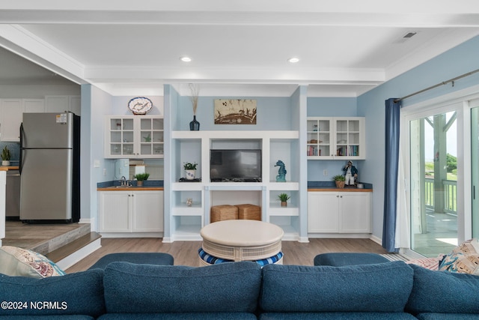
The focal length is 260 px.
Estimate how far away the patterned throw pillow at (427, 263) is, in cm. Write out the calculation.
Edge pixels: (406, 262), (444, 255)
Actual size ≈ 25.6 cm
Apparent size = √((444 − 406)² + (262 − 255)²) = 39 px
Distance = focal length × actual size / apparent size = 260 × 25.6 / 39 = 170.7 cm
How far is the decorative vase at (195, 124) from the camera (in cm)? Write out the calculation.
Edge pixels: (194, 115), (194, 130)
Actual size ≈ 26.3 cm
Apparent size = 130 − 115 = 15 px
Distance = focal length × actual size / apparent size = 260 × 26.3 / 15 = 455.9 cm
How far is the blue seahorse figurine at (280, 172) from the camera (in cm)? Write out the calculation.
Edge pixels: (279, 159), (282, 182)
Actual size ≈ 38.7 cm
Apparent size = √((282 − 279)² + (182 − 159)²) = 23 px
Distance = focal length × actual size / apparent size = 260 × 38.7 / 23 = 437.5 cm
